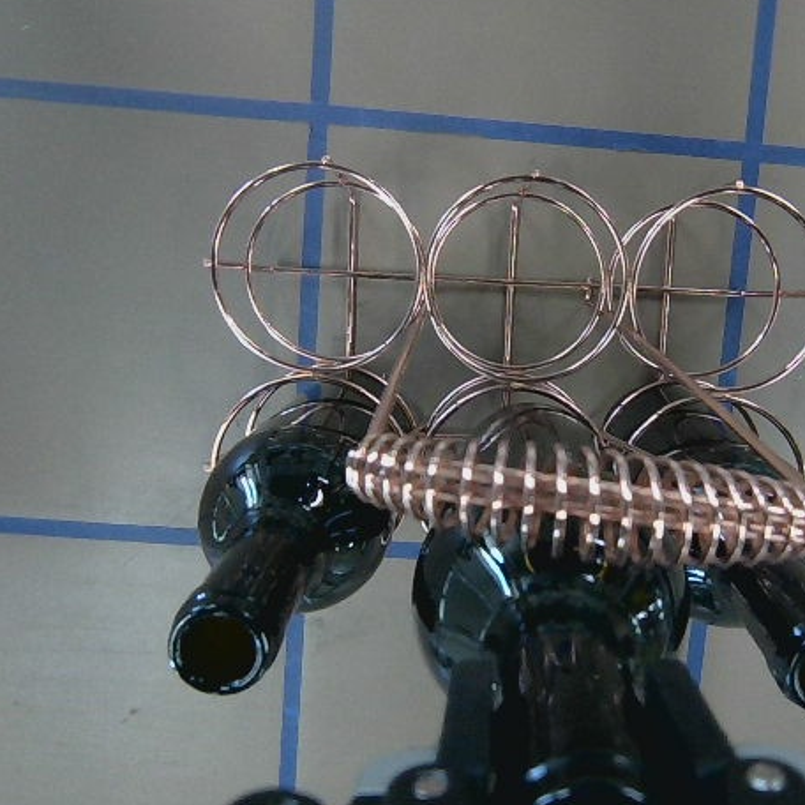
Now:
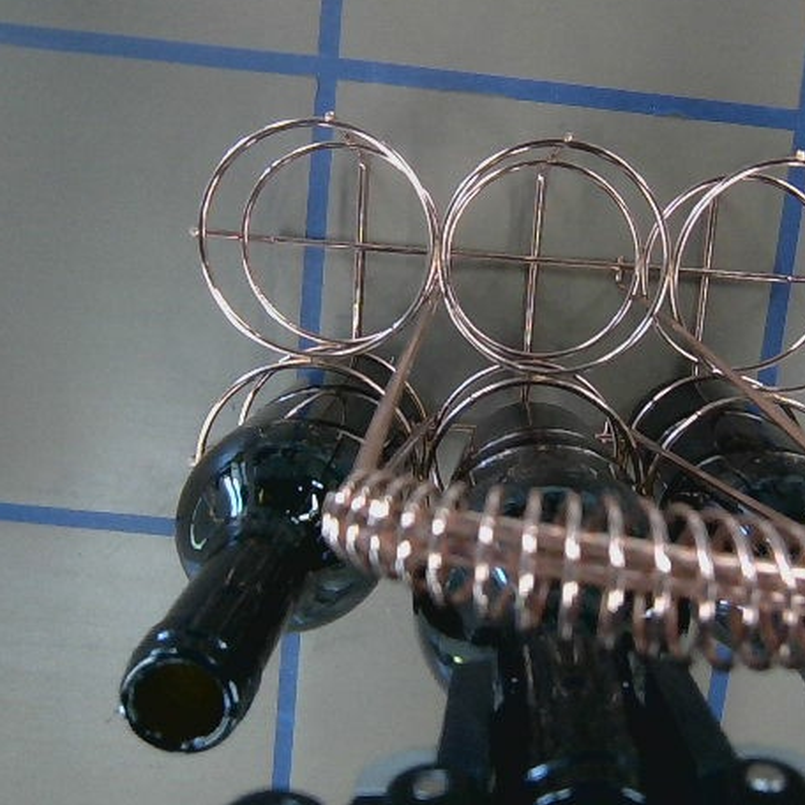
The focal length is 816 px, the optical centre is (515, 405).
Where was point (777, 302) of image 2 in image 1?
[733, 317]
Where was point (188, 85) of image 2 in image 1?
[193, 132]
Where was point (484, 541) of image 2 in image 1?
[466, 480]
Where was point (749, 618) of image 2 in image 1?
[660, 532]
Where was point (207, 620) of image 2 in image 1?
[238, 586]
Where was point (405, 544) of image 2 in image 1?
[407, 485]
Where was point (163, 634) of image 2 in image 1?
[201, 595]
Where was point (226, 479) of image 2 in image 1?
[242, 478]
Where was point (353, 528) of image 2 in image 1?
[370, 476]
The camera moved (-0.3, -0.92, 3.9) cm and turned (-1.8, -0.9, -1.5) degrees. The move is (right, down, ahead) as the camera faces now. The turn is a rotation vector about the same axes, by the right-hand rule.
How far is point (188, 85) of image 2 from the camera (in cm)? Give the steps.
Match in image 1: (193, 132)
Lens distortion: small
Corrected for the turn = (193, 132) rotated by (1.8, 0.9, 1.5) degrees = (212, 97)
Shift in x = 212 - 188 = 24 px
Pixels from centre = 212 - 515 = -303 px
Depth = (focal length × move right - pixels from centre × move ahead) / shift = (816 × (-0.3) - (-303) × 3.9) / 24 = (-244.8 - (-1181.7)) / 24 = 936.9 / 24 = 39.0 cm
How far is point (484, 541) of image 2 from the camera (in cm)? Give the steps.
Match in image 1: (466, 480)
Lens distortion: small
Corrected for the turn = (466, 480) rotated by (1.8, 0.9, 1.5) degrees = (477, 453)
Shift in y = 453 - 541 = -88 px
Pixels from centre = 453 - 405 = 48 px
Depth = (focal length × move down - pixels from centre × move ahead) / shift = (816 × (-0.92) - 48 × 3.9) / (-88) = (-750.72 - 187.2) / (-88) = -937.92 / (-88) = 10.7 cm
